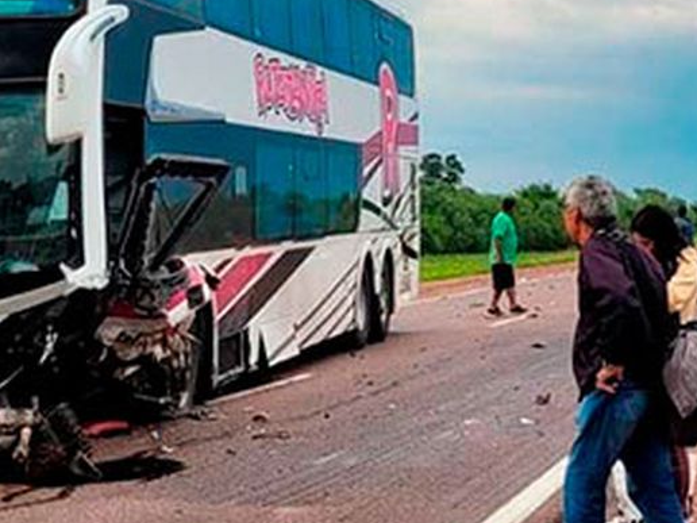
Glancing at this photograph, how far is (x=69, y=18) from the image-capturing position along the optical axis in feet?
39.0

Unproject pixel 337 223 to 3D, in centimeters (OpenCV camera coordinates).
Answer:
(-14, -44, 2179)

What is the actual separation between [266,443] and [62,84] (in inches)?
144

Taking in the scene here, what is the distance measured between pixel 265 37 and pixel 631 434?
1066 cm

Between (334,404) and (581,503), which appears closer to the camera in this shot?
(581,503)

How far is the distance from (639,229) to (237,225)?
8.43 meters

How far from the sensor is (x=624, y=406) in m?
7.76

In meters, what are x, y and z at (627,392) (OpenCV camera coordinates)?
(1.15, 0.54, 7.76)

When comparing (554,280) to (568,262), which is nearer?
(554,280)

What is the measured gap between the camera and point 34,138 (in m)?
11.8

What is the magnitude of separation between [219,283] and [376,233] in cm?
824

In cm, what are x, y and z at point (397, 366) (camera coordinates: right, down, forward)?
(54, 115, 2052)

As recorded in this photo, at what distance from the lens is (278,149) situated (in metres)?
18.5

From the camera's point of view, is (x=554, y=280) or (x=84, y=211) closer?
(x=84, y=211)

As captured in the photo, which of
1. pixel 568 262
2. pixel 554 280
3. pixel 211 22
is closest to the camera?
pixel 211 22

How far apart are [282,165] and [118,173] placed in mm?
5816

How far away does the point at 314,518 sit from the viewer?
10035 mm

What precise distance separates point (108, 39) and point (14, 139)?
49.0 inches

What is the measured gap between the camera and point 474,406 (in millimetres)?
16157

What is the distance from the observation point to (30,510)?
10173 millimetres

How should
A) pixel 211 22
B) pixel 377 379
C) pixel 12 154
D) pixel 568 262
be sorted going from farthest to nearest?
1. pixel 568 262
2. pixel 377 379
3. pixel 211 22
4. pixel 12 154

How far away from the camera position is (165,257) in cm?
1430

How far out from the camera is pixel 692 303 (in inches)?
374
